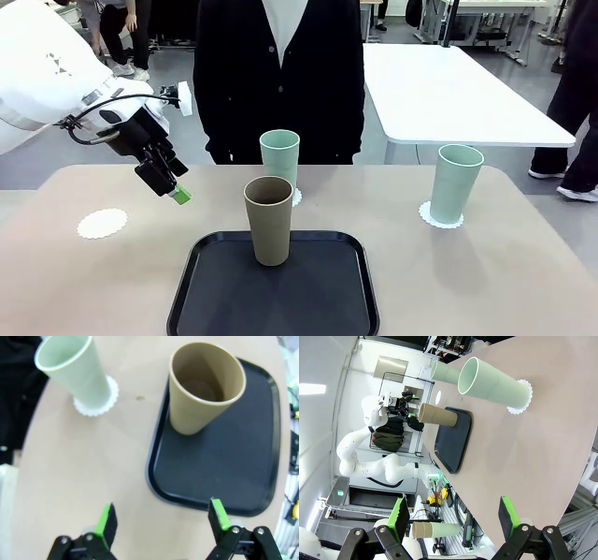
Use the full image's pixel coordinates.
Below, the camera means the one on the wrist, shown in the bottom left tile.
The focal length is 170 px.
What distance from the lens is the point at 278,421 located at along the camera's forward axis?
0.300 metres

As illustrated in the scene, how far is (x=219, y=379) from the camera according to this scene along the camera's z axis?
21.3cm

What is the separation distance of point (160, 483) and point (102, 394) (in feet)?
0.624

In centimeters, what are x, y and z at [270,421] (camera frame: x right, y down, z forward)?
(26.5, -6.5, 30.6)

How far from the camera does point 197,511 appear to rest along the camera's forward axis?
28.9 centimetres

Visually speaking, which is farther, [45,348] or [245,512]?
[245,512]

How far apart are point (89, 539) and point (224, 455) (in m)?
0.278

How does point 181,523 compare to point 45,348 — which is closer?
point 45,348

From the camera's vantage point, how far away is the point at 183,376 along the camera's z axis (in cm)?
23.8

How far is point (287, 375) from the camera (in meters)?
0.476

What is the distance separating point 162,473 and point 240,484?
0.152 metres

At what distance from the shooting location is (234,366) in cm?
16.9

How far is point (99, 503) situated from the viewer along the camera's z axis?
29.8cm

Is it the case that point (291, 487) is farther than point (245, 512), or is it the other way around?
point (291, 487)

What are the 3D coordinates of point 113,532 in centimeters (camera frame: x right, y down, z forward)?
(-2.8, 6.2, 11.8)

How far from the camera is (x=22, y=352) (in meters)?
0.339

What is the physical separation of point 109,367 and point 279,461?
0.419m
